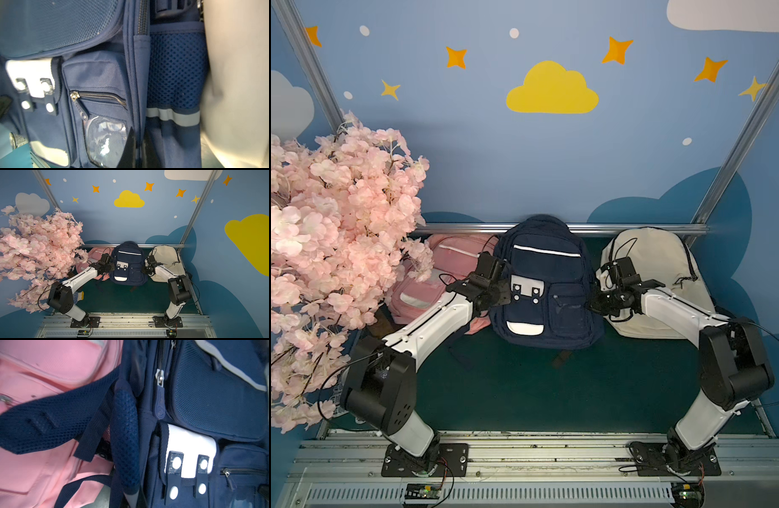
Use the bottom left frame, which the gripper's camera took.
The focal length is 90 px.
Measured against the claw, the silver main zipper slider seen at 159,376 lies right.
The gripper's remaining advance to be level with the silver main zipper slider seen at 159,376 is 3 centimetres.
